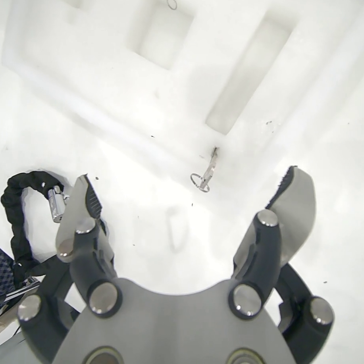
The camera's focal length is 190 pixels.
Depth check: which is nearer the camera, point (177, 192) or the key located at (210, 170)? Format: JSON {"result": "key located at (210, 170)"}
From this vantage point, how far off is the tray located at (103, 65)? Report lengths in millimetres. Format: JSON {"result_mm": 174}
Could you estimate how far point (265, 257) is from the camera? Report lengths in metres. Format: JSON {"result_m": 0.073}
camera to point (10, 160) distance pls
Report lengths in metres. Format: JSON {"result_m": 0.296}
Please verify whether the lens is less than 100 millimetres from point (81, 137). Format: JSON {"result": false}
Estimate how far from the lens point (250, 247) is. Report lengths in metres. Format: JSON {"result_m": 0.078}
